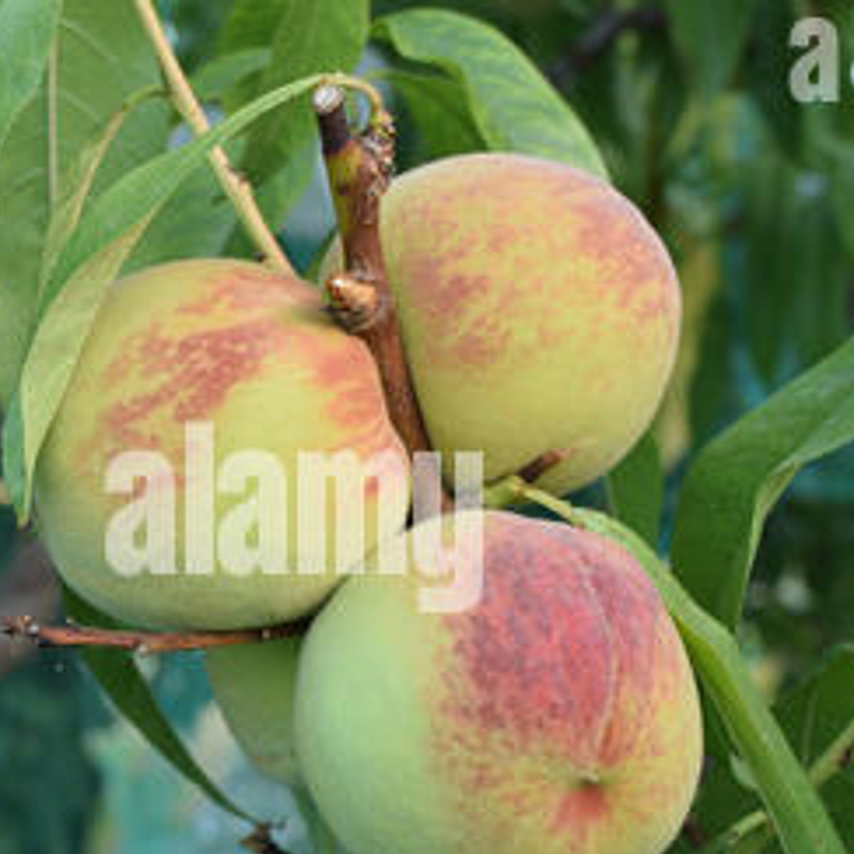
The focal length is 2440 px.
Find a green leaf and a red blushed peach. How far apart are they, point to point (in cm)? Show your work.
Green leaf: pixel (771, 775), depth ~ 37.2 cm
Red blushed peach: pixel (502, 722), depth ~ 36.9 cm
Offset in the image plane ~ 4.2 cm
Depth offset = 37.2 - 36.9 = 0.3 cm
Total distance = sqrt(offset in the image plane**2 + depth offset**2) = sqrt(4.2**2 + 0.3**2) = 4.2 cm
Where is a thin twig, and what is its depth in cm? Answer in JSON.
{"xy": [365, 253], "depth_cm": 38.3}
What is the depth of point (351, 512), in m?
0.383
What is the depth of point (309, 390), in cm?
38.2
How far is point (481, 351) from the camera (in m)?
0.396
